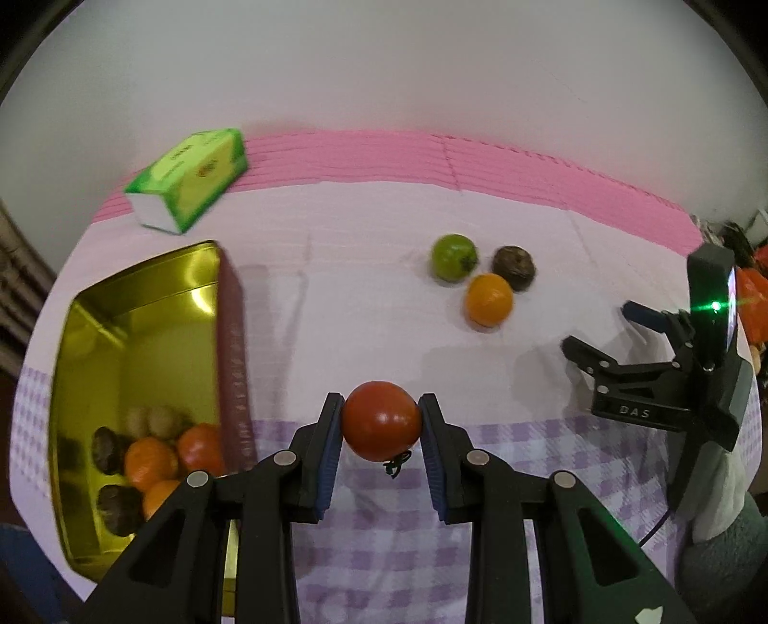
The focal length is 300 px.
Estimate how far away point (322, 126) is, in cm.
35.9
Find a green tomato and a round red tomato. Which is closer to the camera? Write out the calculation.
Green tomato: pixel (454, 254), depth ≈ 20.8 cm
Round red tomato: pixel (379, 414), depth ≈ 10.2 cm
Depths: 10.2 < 20.8
Closer to the camera: round red tomato
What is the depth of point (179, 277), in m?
0.198
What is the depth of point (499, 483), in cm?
6.6
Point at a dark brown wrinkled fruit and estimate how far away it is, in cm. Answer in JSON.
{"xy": [513, 263], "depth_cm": 21.9}
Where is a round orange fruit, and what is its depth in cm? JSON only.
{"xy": [489, 293], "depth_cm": 19.2}
